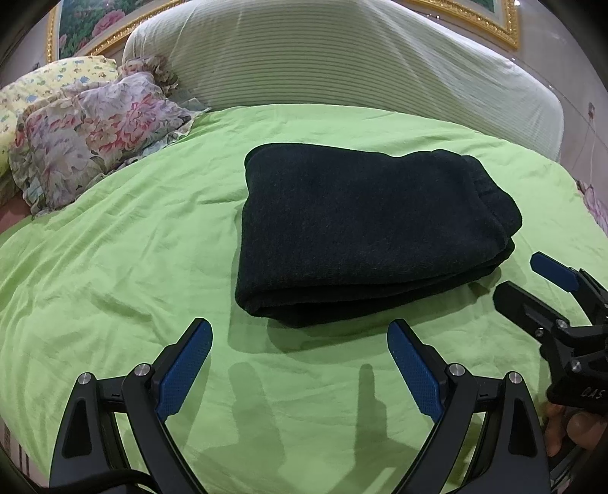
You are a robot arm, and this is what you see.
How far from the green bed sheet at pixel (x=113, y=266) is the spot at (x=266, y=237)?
I'd say 7.0in.
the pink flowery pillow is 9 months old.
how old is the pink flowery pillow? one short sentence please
the pink flowery pillow is 9 months old.
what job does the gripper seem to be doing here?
it seems to be folding a piece of clothing on a bed.
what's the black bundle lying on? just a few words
on the green bed sheet
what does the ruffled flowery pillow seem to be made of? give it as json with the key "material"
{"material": "fabric"}
